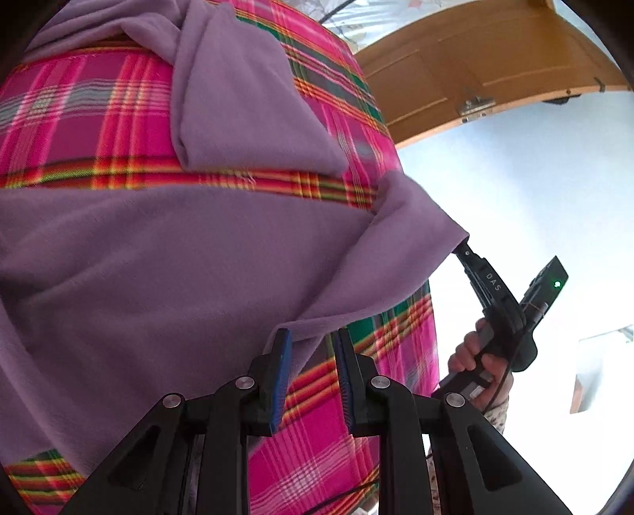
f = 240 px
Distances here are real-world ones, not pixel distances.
Euclidean distance pixel (x=463, y=210) to pixel (x=313, y=444)	125.2 cm.
Euclidean distance pixel (x=455, y=111) to pixel (x=237, y=218)	110.2 cm.
Euclidean distance pixel (x=310, y=132) to pixel (x=330, y=354)	17.8 cm.
camera range to pixel (x=237, y=218)	12.9 cm.
pixel (x=463, y=210) range from camera	105.0 cm.
